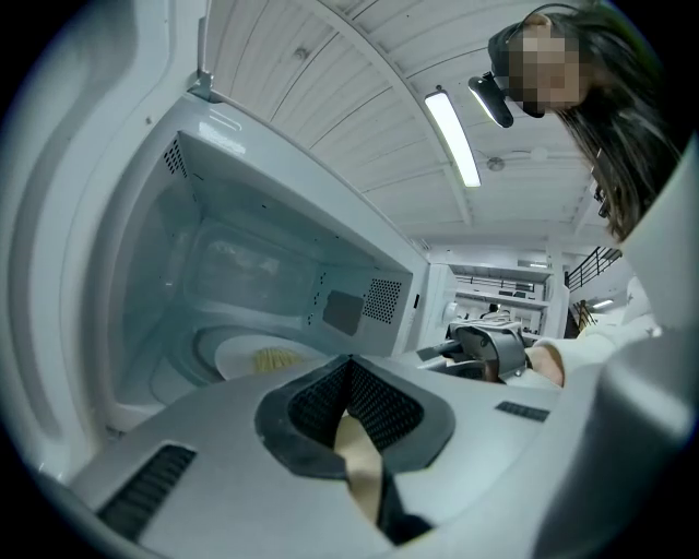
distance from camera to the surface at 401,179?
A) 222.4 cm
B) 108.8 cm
A
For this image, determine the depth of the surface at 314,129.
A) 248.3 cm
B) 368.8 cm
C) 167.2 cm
C
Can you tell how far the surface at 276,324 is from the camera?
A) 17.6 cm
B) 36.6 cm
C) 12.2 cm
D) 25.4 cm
B
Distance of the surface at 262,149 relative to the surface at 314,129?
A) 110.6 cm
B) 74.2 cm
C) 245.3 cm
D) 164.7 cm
C
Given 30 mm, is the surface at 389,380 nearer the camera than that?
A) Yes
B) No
B
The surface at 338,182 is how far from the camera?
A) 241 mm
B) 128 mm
B
